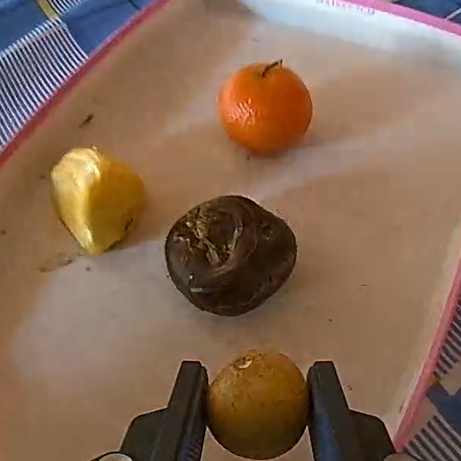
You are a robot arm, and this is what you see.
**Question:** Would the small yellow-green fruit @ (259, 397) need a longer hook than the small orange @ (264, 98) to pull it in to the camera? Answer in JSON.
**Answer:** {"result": "no"}

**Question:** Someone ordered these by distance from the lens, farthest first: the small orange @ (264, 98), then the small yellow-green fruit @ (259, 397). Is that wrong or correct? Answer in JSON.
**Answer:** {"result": "correct"}

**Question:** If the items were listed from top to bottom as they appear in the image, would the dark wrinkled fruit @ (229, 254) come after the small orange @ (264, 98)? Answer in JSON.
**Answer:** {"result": "yes"}

